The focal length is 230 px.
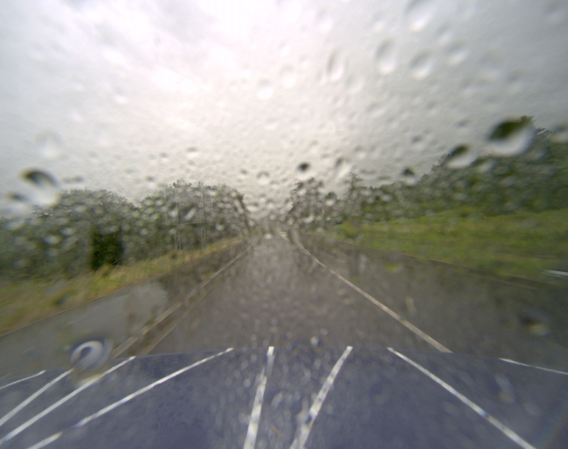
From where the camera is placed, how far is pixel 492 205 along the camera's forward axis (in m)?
47.3

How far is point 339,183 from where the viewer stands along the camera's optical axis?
34401 mm

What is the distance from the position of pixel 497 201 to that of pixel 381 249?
48469 millimetres

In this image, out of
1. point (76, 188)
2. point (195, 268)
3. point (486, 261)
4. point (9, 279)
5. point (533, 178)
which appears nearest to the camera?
point (486, 261)

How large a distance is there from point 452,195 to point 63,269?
97160 millimetres

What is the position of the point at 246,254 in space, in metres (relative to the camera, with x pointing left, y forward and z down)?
(2.43, 14.34, 1.92)

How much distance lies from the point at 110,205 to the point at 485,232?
35774 mm

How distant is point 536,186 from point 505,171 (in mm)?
5271

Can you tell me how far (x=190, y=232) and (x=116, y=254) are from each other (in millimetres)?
9745

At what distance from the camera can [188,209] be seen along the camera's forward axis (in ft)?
56.5

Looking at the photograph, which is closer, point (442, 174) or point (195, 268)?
point (195, 268)

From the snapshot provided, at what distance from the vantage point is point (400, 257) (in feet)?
35.7

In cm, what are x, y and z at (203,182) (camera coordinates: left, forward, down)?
(1626, 4532, -822)

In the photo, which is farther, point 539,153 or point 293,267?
point 539,153

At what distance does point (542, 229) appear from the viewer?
38.1ft

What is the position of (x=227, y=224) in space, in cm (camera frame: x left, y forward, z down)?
(1312, 5241, 1)

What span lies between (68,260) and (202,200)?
61.6ft

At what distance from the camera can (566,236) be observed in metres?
10.1

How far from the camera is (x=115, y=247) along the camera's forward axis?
24.9 m

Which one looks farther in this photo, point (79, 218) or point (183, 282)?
point (79, 218)

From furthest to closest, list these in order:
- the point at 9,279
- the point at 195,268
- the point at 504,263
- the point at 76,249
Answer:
the point at 9,279 > the point at 76,249 > the point at 195,268 > the point at 504,263

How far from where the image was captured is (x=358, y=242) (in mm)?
16944

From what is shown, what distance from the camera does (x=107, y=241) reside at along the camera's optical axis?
25.7 m
